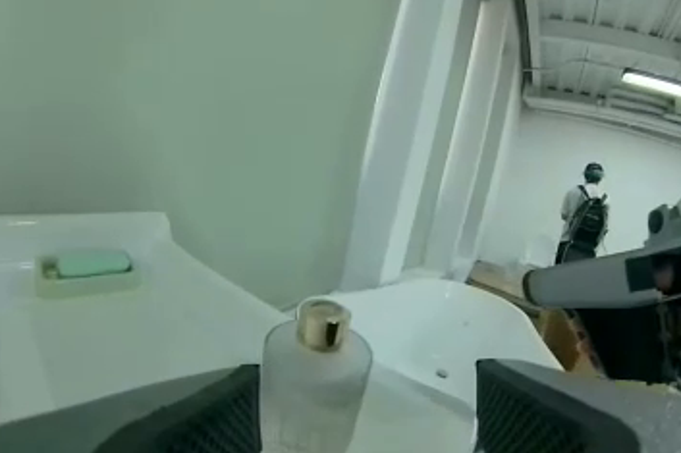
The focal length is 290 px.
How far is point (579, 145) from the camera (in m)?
3.375
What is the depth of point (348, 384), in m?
0.153
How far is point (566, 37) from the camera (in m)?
2.201
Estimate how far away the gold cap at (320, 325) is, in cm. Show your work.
Physical size: about 2.8 cm
Opposite edges: (298, 325), (348, 325)
Size in the image = 348 - 298 = 50 px
Depth = focal length * physical size / size in the image = 290 * 2.8 / 50 = 16.2 cm
